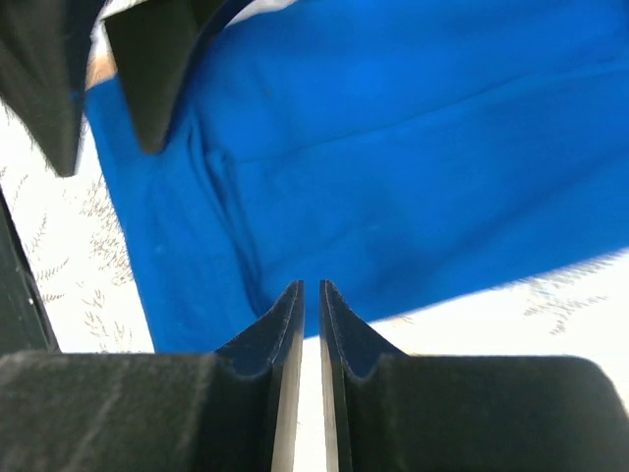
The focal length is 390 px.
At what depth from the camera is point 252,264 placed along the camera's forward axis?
0.252 meters

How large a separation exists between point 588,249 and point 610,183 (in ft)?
0.121

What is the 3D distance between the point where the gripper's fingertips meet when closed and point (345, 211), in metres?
0.099

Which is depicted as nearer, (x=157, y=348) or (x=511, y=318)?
(x=511, y=318)

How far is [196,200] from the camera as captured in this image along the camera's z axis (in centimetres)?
25.5

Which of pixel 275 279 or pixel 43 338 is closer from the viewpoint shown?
pixel 275 279

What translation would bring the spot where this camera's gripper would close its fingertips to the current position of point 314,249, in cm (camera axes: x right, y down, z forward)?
(0.1, -1.4, 9.4)

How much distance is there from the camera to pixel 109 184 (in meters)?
0.272

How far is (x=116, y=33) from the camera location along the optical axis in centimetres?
21.2

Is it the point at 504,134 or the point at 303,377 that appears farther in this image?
the point at 303,377

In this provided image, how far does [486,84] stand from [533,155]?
0.160 ft

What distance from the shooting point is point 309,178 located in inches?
9.54

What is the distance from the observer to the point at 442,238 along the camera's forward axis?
0.742 feet

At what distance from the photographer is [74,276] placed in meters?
0.287

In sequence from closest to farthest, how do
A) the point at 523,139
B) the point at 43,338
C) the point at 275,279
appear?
the point at 523,139, the point at 275,279, the point at 43,338

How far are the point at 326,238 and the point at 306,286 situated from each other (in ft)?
0.109

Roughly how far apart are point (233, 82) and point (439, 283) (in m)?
0.182

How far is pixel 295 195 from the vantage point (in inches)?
9.63

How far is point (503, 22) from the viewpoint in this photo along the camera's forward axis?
0.217 metres

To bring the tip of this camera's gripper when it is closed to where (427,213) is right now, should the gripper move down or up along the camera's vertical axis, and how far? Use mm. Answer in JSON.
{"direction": "up", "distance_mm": 35}

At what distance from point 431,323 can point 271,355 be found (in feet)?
0.575

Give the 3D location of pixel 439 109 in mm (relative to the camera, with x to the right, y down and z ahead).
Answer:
(73, -77, 225)

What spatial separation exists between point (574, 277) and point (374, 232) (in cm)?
11.7

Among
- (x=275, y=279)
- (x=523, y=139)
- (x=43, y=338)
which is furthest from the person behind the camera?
(x=43, y=338)

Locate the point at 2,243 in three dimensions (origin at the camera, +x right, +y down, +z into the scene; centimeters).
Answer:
(-24.8, 0.2, 30.2)

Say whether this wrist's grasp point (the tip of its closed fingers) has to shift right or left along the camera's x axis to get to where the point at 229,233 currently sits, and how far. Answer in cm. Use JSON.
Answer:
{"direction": "left", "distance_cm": 5.4}

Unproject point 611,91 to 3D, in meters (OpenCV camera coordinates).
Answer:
(0.159, -0.080, 0.205)
